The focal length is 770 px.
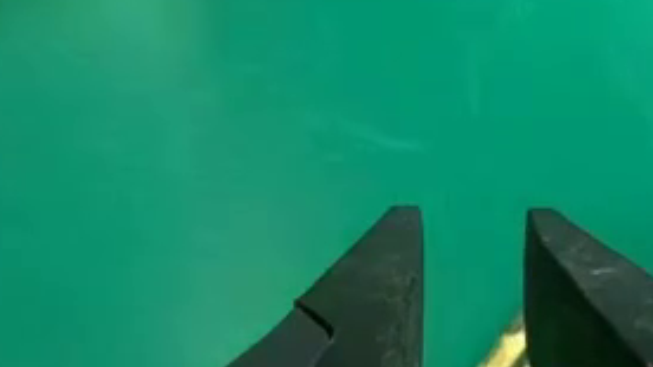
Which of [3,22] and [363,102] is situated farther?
[3,22]

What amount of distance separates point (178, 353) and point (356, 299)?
0.732 ft

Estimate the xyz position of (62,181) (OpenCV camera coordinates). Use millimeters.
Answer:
(-103, -2, 318)

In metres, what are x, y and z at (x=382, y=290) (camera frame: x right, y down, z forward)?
(0.006, 0.011, 0.079)

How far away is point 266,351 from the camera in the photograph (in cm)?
6.9

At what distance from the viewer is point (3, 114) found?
0.332m

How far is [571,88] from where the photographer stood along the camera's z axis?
0.980 ft

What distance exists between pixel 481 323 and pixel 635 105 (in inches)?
4.17

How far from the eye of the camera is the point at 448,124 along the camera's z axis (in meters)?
0.302

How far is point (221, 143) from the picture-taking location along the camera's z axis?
12.33 inches

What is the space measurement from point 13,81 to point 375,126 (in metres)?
0.155

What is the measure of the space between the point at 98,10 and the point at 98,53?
21 mm

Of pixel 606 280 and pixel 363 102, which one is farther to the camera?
pixel 363 102

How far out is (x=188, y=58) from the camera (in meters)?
0.328

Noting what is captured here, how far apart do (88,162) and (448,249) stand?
147 millimetres

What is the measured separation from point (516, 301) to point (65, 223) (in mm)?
175

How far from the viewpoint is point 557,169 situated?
289 mm

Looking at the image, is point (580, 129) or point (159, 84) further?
point (159, 84)

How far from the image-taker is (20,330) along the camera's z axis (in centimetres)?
30.0

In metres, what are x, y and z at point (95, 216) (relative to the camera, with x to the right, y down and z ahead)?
(-0.088, 0.012, 0.311)

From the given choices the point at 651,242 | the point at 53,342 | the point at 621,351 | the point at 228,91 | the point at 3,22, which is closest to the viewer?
the point at 621,351

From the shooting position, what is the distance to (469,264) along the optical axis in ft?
0.926

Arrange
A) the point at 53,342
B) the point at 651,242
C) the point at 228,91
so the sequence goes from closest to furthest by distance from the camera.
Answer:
the point at 651,242, the point at 53,342, the point at 228,91
